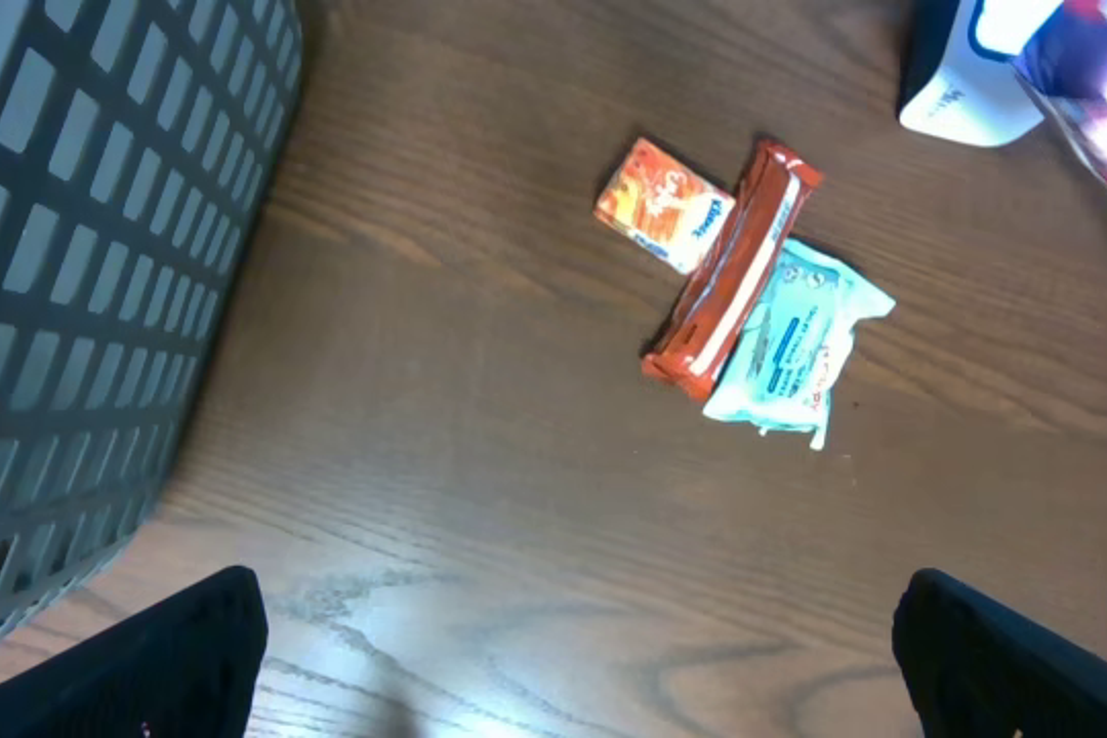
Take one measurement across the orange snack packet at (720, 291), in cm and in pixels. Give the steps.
True size ≈ 17.2 cm
Opposite edges: (674, 381), (793, 152)
Size in pixels = √((793 − 674)² + (381 − 152)²) = 258 px
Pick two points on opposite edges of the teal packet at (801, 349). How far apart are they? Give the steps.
True size ≈ 11.9 cm
Opposite edges: (762, 431), (844, 263)
Size in pixels = √((844 − 762)² + (431 − 263)²) = 187 px
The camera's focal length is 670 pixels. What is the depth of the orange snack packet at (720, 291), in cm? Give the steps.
Depth = focal length × true size ÷ size in pixels = 670 × 17.2 ÷ 258 = 44.7 cm
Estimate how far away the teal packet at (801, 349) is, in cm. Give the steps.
Depth = focal length × true size ÷ size in pixels = 670 × 11.9 ÷ 187 = 42.6 cm
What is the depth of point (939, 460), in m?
0.460
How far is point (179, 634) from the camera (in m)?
0.078
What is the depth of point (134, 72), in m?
0.216
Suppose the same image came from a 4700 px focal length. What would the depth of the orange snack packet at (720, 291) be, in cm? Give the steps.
Depth = focal length × true size ÷ size in pixels = 4700 × 17.2 ÷ 258 = 313.3 cm
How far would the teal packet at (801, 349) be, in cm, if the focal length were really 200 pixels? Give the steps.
Depth = focal length × true size ÷ size in pixels = 200 × 11.9 ÷ 187 = 12.7 cm
